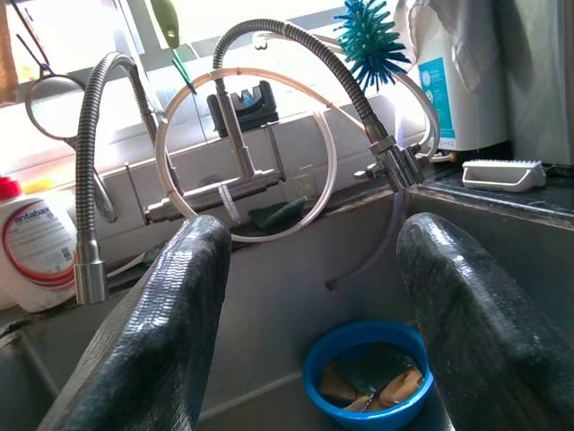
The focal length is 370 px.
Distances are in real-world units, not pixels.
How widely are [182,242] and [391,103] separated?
1.648 ft

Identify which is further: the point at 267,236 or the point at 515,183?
the point at 267,236

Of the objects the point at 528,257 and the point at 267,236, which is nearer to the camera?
the point at 528,257

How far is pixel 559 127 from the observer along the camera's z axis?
349 millimetres

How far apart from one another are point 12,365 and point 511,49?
2.074 feet

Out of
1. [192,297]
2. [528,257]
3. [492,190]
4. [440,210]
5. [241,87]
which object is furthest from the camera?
[241,87]

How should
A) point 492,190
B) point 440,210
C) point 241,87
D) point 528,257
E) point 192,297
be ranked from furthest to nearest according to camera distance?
point 241,87 → point 440,210 → point 492,190 → point 528,257 → point 192,297

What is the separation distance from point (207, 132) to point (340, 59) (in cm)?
21.9

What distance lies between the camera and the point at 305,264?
1.591 ft

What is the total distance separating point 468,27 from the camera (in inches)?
15.20

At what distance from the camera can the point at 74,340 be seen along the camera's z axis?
42.0 cm

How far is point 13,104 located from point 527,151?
1.988ft

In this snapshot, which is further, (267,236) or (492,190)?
(267,236)

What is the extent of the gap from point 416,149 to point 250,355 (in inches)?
13.41

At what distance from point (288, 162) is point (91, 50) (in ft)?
0.956

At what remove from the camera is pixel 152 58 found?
1.377 ft

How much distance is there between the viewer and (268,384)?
0.495 meters

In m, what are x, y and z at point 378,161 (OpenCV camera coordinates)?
(0.083, -0.049, 0.336)

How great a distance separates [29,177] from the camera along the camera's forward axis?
1.547ft

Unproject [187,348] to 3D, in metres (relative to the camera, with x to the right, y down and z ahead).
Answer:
(-0.018, 0.024, 0.061)

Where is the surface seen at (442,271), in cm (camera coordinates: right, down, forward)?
(3.2, 1.2, 7.4)

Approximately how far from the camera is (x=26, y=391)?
38.2 cm

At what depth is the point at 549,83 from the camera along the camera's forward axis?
345 millimetres
